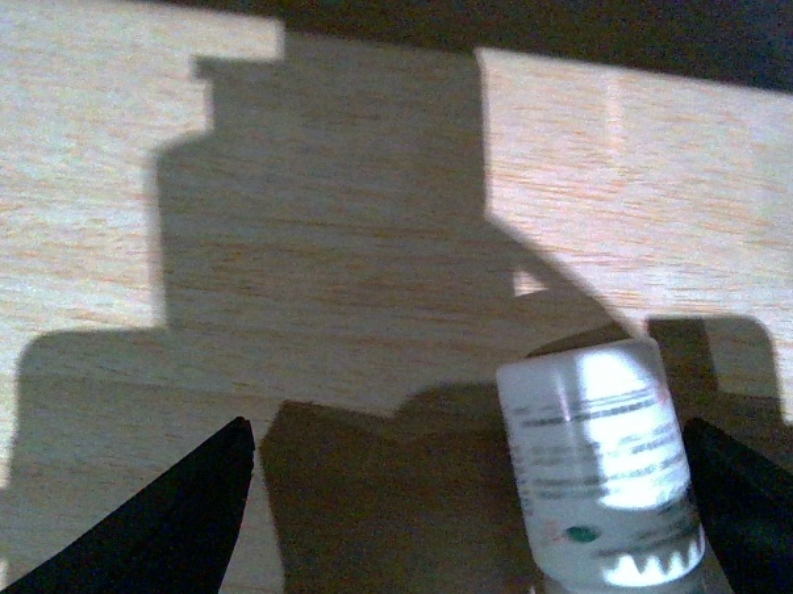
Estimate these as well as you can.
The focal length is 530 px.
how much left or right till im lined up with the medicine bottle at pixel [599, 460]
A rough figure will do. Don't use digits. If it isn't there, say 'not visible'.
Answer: Two centimetres to the right
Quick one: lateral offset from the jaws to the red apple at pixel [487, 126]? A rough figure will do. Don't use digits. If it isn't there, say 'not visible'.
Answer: not visible
